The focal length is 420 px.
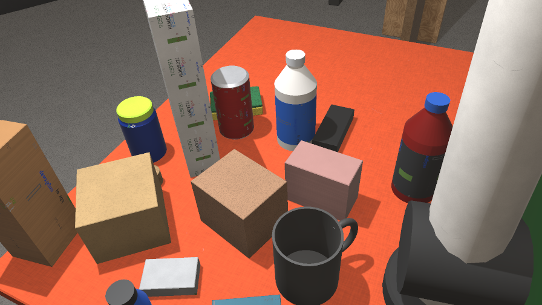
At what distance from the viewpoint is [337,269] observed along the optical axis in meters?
0.507

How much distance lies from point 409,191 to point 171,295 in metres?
0.373

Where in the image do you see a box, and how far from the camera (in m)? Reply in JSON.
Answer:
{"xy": [170, 276], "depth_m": 0.552}

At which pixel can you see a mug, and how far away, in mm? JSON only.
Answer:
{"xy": [309, 246], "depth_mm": 585}

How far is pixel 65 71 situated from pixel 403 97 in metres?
2.145

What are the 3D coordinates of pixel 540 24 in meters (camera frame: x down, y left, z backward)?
(-0.088, -0.184, -0.286)

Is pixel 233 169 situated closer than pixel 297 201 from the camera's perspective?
Yes

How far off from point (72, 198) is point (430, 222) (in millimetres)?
554

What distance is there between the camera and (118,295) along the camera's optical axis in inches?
17.25

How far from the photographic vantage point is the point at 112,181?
592mm

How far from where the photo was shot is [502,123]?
13.09 inches

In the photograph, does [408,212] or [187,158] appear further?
[187,158]

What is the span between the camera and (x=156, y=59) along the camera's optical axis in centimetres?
244.0

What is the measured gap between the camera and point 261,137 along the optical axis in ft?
2.547

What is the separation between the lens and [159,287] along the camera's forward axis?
0.541 meters

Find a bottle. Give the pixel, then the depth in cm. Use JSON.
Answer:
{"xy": [295, 102], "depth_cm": 67.1}

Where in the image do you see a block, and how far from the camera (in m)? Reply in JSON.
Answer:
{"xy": [323, 179], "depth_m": 0.589}

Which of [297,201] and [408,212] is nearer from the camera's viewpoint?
[408,212]

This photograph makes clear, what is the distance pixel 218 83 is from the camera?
2.285ft

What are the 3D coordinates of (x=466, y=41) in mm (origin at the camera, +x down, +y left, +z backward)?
(-643, -1133, -2421)

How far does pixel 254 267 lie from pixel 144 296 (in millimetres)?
163
